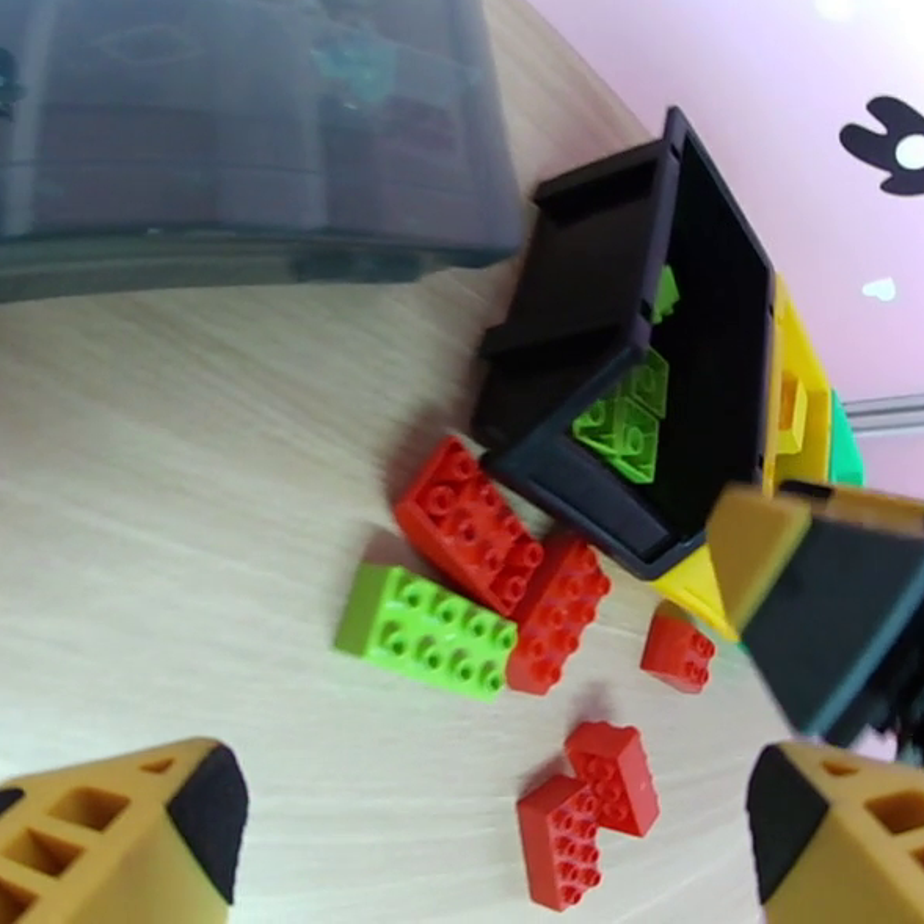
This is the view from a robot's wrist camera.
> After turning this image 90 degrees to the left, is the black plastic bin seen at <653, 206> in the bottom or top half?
top
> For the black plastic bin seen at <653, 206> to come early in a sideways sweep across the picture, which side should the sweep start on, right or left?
right
